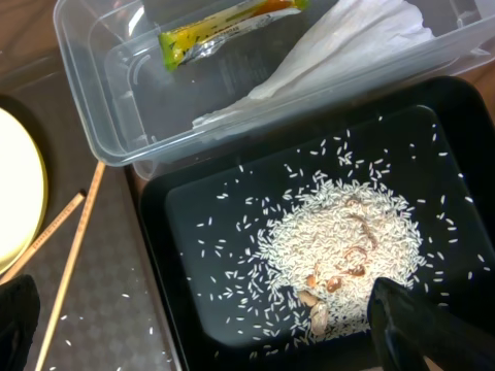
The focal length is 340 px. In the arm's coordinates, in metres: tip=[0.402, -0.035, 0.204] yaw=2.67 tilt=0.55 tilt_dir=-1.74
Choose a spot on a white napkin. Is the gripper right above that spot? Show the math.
White napkin: at (368, 29)
Spot straight below the gripper: (241, 244)
Error right in the picture: about 0.108 m
Error up in the picture: about 0.182 m
Picture right, in the arm's axes = (cos(yaw), sin(yaw)) = (cos(2.67), sin(2.67)) = (-0.891, 0.454)
Picture up, in the arm's axes = (-sin(yaw), cos(yaw)) = (-0.454, -0.891)
Move = error right * picture right + error up * picture up = 0.108 * (-0.891, 0.454) + 0.182 * (-0.454, -0.891) = (-0.179, -0.113) m
Target = tip + move = (0.402, -0.035) + (-0.179, -0.113) = (0.223, -0.148) m
Length of the move = sqrt((-0.179)^2 + (-0.113)^2) = 0.212 m
Lined up (within 0.02 m)? 0.212 >= 0.02, so no
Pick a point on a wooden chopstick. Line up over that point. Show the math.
Wooden chopstick: at (97, 176)
Spot straight below the gripper: (241, 244)
Error right in the picture: about -0.140 m
Error up in the picture: about 0.064 m
Picture right, in the arm's axes = (cos(yaw), sin(yaw)) = (cos(2.67), sin(2.67)) = (-0.891, 0.454)
Picture up, in the arm's axes = (-sin(yaw), cos(yaw)) = (-0.454, -0.891)
Move = error right * picture right + error up * picture up = -0.140 * (-0.891, 0.454) + 0.064 * (-0.454, -0.891) = (0.096, -0.121) m
Target = tip + move = (0.402, -0.035) + (0.096, -0.121) = (0.498, -0.156) m
Length of the move = sqrt(0.096^2 + (-0.121)^2) = 0.154 m
Lined up to begin with (within 0.02 m)? 0.154 >= 0.02, so no
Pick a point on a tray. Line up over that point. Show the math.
Tray: at (439, 108)
Spot straight below the gripper: (241, 244)
Error right in the picture: about 0.165 m
Error up in the picture: about 0.115 m
Picture right, in the arm's axes = (cos(yaw), sin(yaw)) = (cos(2.67), sin(2.67)) = (-0.891, 0.454)
Picture up, in the arm's axes = (-sin(yaw), cos(yaw)) = (-0.454, -0.891)
Move = error right * picture right + error up * picture up = 0.165 * (-0.891, 0.454) + 0.115 * (-0.454, -0.891) = (-0.199, -0.028) m
Target = tip + move = (0.402, -0.035) + (-0.199, -0.028) = (0.203, -0.063) m
Length of the move = sqrt((-0.199)^2 + (-0.028)^2) = 0.201 m
Lined up to begin with (within 0.02 m)? 0.201 >= 0.02, so no
